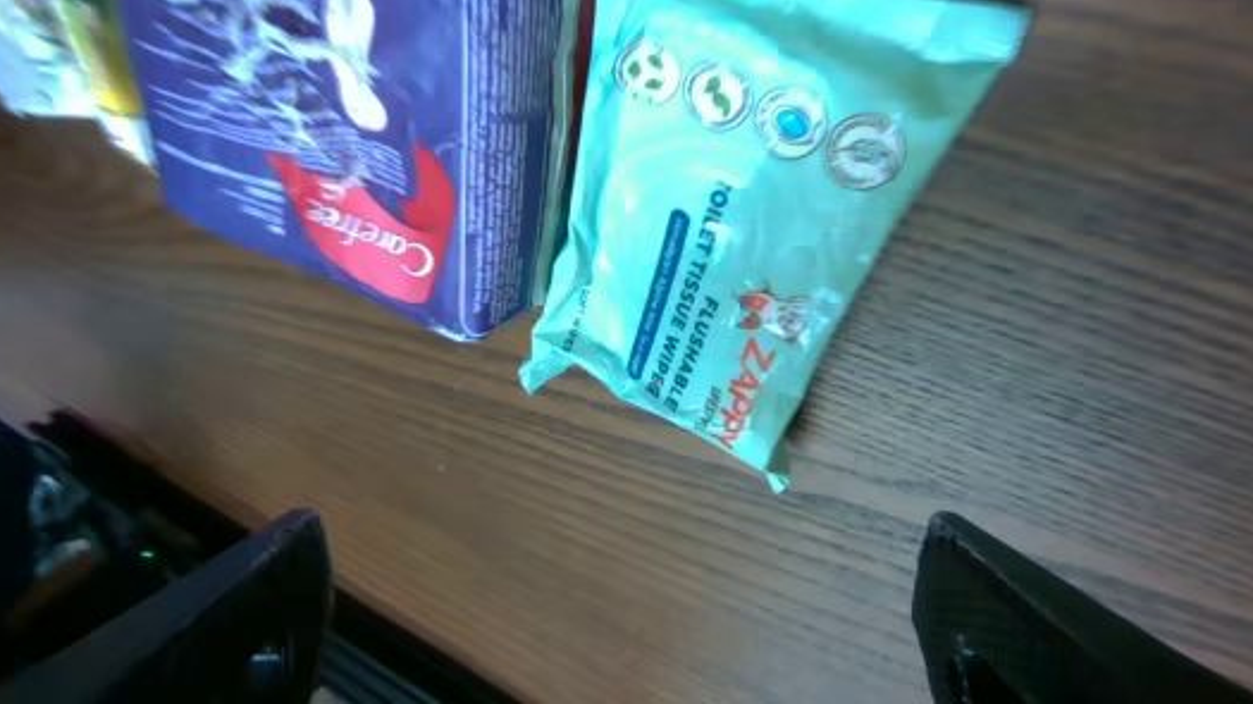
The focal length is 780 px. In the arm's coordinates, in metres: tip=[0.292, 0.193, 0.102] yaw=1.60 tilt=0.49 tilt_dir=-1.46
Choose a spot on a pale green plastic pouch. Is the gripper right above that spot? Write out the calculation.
Pale green plastic pouch: at (786, 82)
Going straight down, the gripper lands at: (810, 280)
Error right in the image ≈ -0.010 m
Error up in the image ≈ 0.038 m
Image right, in the arm's axes = (cos(yaw), sin(yaw)) = (cos(1.60), sin(1.60)) = (-0.029, 1.000)
Image up, in the arm's axes = (-sin(yaw), cos(yaw)) = (-1.000, -0.029)
Move = error right * image right + error up * image up = -0.010 * (-0.029, 1.000) + 0.038 * (-1.000, -0.029) = (-0.038, -0.011) m
Target = tip + move = (0.292, 0.193) + (-0.038, -0.011) = (0.254, 0.182) m
Length of the move = sqrt((-0.038)^2 + (-0.011)^2) = 0.040 m
Lined up (within 0.02 m)? 0.040 >= 0.02, so no
